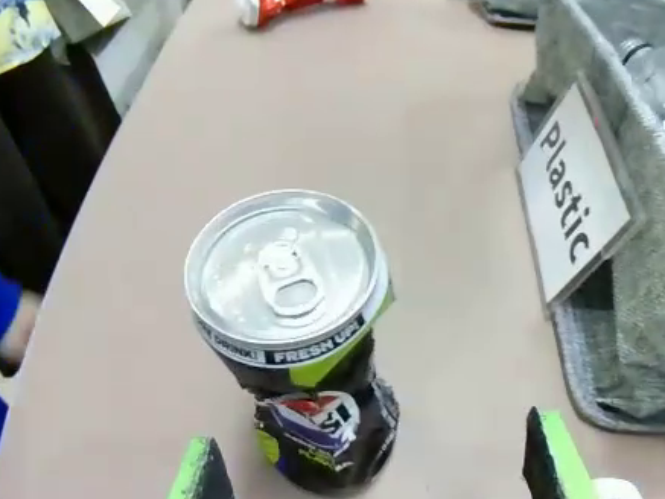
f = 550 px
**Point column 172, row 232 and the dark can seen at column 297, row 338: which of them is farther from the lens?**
Point column 172, row 232 is more distant.

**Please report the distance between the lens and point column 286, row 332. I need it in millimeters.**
That's 135 mm.

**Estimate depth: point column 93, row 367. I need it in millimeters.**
Approximately 276 mm.

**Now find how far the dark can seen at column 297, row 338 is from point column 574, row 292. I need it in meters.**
Close to 0.196 m.

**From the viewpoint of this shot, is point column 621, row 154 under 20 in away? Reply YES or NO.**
YES

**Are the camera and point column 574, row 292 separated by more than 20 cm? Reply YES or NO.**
YES

